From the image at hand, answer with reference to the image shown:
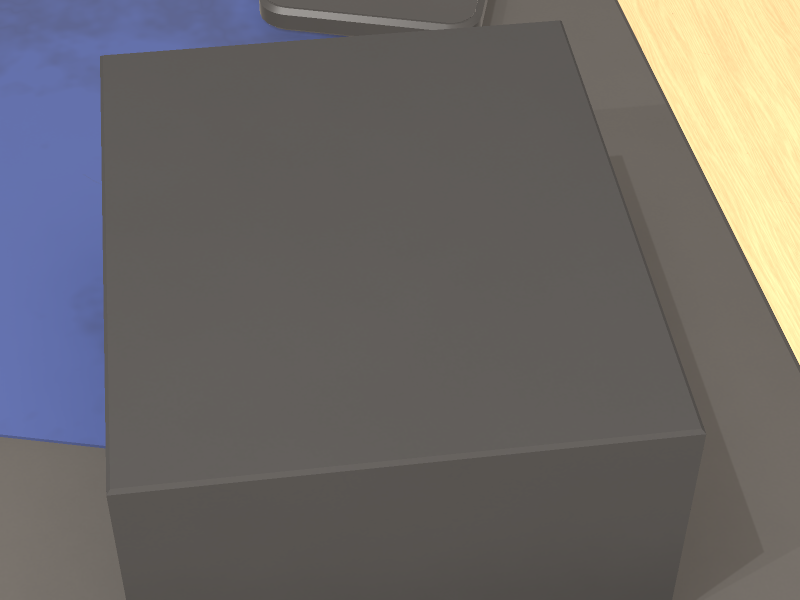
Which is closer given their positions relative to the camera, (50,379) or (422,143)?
(422,143)

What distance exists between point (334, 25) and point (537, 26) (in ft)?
0.362

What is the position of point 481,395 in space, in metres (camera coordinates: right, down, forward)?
(0.016, 0.018, 0.319)

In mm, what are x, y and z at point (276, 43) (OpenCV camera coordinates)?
(-30, -61, 399)

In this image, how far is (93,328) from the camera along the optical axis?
0.416m

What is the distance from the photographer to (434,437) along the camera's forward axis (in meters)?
0.311

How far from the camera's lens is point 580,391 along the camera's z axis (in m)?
0.320

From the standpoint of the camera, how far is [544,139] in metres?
0.374

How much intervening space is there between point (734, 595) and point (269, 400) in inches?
4.55

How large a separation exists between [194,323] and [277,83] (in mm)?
79

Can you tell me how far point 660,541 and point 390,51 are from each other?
5.34 inches

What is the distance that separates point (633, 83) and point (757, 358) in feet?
0.368

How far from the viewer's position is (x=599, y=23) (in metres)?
0.510

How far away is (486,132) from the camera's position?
37.5 centimetres

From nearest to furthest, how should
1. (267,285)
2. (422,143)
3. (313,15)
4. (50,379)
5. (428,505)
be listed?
(428,505)
(267,285)
(422,143)
(50,379)
(313,15)

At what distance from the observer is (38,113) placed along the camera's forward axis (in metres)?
0.476

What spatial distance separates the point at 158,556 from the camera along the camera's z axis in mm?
317

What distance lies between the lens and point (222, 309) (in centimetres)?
33.5

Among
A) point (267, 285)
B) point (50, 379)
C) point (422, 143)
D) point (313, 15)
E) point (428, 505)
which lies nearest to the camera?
point (428, 505)

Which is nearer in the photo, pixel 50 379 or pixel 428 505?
pixel 428 505

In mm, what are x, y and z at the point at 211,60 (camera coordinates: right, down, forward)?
(-45, -57, 394)

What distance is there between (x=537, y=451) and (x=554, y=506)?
0.058 feet
